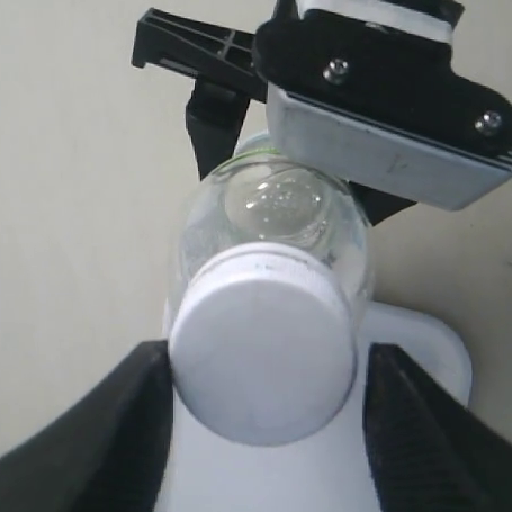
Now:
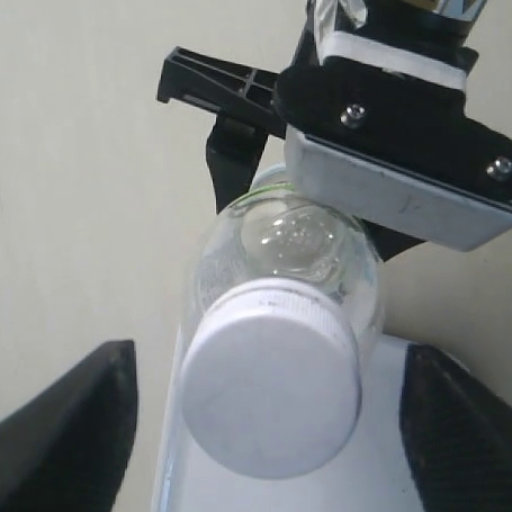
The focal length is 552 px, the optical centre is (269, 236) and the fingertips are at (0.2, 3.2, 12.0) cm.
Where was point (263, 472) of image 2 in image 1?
[257, 437]
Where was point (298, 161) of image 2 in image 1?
[281, 121]
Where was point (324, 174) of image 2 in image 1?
[308, 134]
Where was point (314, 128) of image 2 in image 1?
[296, 85]
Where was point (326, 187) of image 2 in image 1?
[311, 147]
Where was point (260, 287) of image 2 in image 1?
[249, 251]
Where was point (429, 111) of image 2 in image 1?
[414, 66]
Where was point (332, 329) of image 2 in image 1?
[326, 292]
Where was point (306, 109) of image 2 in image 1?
[287, 65]
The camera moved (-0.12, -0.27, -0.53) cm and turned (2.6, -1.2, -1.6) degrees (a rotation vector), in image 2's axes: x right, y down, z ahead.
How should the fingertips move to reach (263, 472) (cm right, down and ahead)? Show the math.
Match in image 1: (257, 437)
Lens distortion: small
With the camera's turn undone = (257, 437) rotated by (-2.6, 1.2, 1.6) degrees = (262, 466)
Shift in y = 466 - 472 = -6 px, too small to triangulate
Depth by eye ~ 11.3 cm
Right of the camera = (x - centre x) * depth / focal length = (263 - 269) * 11.3 / 552 = -0.1 cm
Down from the camera = (y - centre y) * depth / focal length = (472 - 236) * 11.3 / 552 = 4.8 cm
Offset = (right, down, depth) - fingertips = (-0.1, 4.8, 11.3) - (0.2, 3.2, 12.0) = (-0.3, 1.6, -0.7) cm
Between the fingers? maybe
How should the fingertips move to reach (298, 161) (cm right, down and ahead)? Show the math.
Match in image 1: (281, 121)
Lens distortion: small, but the point shifts too little to triangulate reliably
Depth by eye ~ 15.7 cm
Right of the camera = (x - centre x) * depth / focal length = (298 - 269) * 15.7 / 552 = 0.8 cm
Down from the camera = (y - centre y) * depth / focal length = (161 - 236) * 15.7 / 552 = -2.1 cm
Offset = (right, down, depth) - fingertips = (0.8, -2.1, 15.7) - (0.2, 3.2, 12.0) = (0.6, -5.3, 3.7) cm
Between the fingers? no
